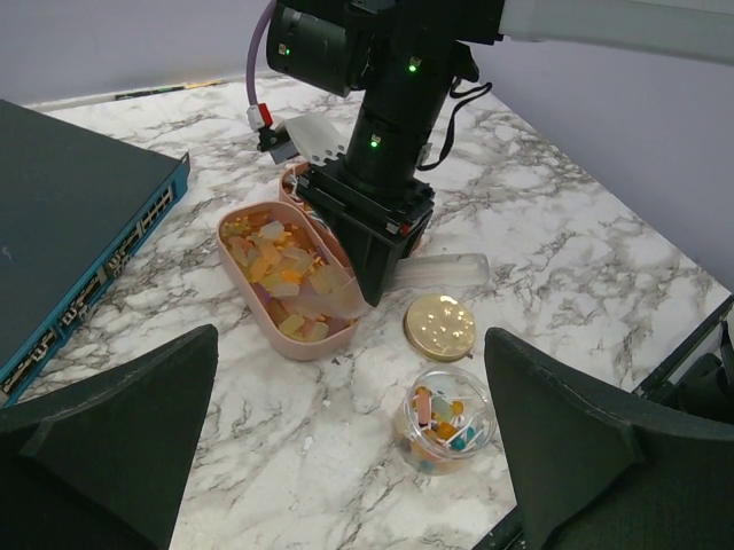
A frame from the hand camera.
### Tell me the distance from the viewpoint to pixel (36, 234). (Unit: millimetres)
I'd estimate 427 millimetres.

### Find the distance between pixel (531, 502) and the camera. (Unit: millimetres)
Looks like 107 millimetres.

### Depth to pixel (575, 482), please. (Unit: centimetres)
It's 8 centimetres away.

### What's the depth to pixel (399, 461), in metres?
The camera is 0.42 metres from pixel (399, 461).

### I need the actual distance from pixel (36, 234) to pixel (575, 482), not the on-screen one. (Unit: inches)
I'd say 20 inches.

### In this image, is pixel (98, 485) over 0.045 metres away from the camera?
yes

